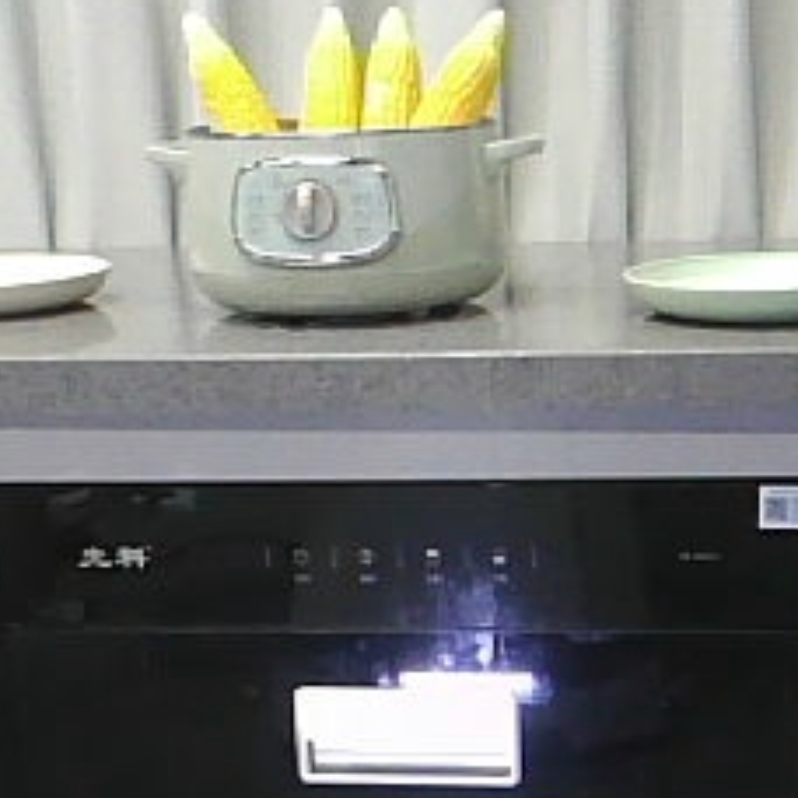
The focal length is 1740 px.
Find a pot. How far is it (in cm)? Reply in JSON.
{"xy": [306, 218], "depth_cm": 120.8}
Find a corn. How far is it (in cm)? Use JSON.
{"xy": [236, 103], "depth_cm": 130.7}
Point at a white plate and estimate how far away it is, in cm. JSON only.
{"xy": [670, 278], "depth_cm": 131.5}
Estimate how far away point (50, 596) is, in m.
1.245
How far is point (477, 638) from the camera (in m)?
1.226
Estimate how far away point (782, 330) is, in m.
1.187
